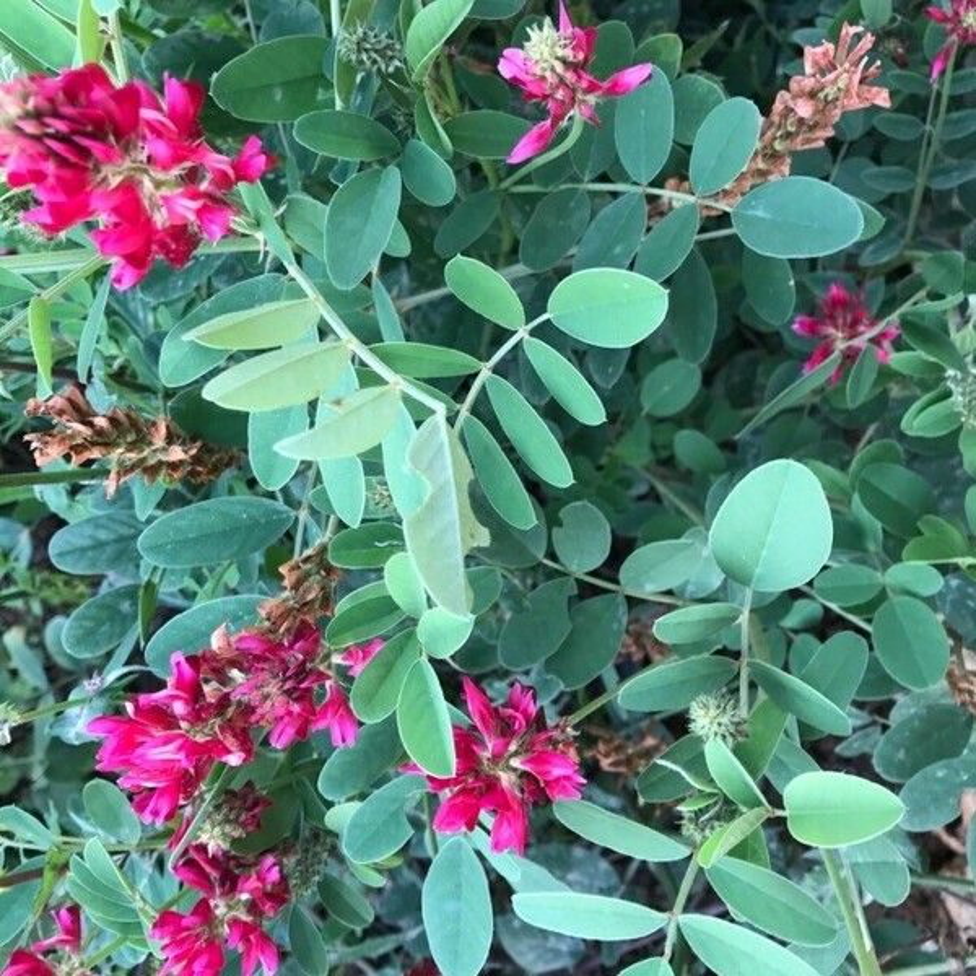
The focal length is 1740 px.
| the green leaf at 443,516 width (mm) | 13 |
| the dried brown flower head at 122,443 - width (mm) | 20 |
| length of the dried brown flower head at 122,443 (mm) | 50 |
